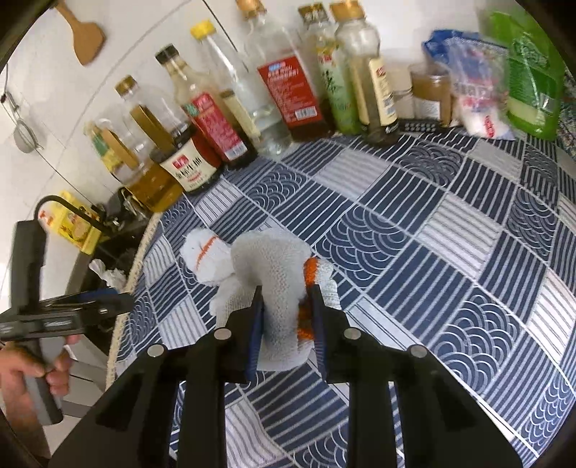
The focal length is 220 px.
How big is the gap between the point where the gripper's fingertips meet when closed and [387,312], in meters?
0.094

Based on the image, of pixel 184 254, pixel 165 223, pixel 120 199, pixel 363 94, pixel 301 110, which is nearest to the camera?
pixel 363 94

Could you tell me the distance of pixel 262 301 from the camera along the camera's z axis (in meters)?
0.101

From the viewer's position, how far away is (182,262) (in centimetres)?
30.2

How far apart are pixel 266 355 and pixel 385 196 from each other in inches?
7.85

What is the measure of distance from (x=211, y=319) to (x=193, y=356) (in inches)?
7.25

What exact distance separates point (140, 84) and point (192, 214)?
0.814 feet

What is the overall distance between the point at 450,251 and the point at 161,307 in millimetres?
359

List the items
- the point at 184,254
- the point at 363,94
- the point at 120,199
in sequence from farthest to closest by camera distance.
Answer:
the point at 120,199 → the point at 184,254 → the point at 363,94

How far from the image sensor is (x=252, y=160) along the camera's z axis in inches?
14.15

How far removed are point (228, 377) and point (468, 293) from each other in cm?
19.0

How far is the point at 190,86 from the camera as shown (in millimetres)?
239

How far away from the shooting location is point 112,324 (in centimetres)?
44.3

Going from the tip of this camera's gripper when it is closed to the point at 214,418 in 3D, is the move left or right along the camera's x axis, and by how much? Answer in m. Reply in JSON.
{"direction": "left", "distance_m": 0.019}

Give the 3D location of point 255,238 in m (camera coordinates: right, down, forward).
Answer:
(-0.015, 0.000, 0.112)

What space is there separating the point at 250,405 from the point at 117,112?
460 mm

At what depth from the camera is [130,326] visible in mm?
283

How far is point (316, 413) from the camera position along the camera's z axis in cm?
13.9

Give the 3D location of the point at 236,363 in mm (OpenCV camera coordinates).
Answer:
(-16, 41, 64)

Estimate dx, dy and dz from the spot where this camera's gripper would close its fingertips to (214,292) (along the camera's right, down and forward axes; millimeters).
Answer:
(-86, 27, 120)

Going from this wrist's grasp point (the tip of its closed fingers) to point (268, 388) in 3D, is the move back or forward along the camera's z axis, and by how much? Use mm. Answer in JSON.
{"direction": "forward", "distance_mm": 37}

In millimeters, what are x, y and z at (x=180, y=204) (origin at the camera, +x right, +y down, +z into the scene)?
(-203, -68, 392)

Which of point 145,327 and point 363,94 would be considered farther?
point 145,327

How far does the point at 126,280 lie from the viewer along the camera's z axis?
55.0 centimetres

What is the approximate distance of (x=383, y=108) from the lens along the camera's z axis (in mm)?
212

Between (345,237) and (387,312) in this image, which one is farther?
(345,237)

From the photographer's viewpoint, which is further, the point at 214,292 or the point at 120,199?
the point at 120,199
